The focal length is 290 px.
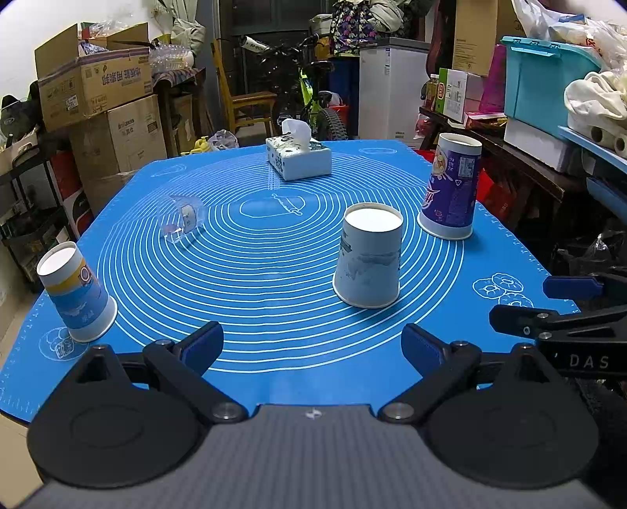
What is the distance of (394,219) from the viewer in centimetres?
23.8

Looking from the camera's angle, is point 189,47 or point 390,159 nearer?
point 390,159

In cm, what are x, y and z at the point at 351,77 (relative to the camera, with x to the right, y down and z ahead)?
(28.5, -135.0, 192.2)

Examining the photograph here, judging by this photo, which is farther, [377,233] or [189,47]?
[189,47]

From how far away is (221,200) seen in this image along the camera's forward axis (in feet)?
1.481

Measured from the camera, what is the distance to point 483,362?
83 mm

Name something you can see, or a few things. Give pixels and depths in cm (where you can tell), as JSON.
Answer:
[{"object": "small clear plastic packet", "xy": [183, 221]}, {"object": "bicycle", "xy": [310, 98]}, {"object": "yellow-and-blue cup", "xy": [76, 292], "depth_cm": 20.1}, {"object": "pale blue-white cup", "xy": [368, 257], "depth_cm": 23.6}, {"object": "tissue box", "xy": [299, 157], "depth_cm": 47.8}, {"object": "blue mat", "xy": [274, 274], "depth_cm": 30.5}]

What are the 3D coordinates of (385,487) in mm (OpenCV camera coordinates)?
(12, 39, 37)

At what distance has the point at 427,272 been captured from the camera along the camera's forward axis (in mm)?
300

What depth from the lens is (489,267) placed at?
0.996 ft

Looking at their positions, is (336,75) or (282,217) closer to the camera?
(282,217)

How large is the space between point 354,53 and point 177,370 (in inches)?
87.48

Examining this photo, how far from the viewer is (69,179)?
85.3 cm

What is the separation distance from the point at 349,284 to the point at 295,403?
0.114m

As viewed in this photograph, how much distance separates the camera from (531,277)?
28.5 cm

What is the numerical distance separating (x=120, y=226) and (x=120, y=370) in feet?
1.406

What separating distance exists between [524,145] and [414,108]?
847 mm

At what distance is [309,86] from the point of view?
4.096 ft
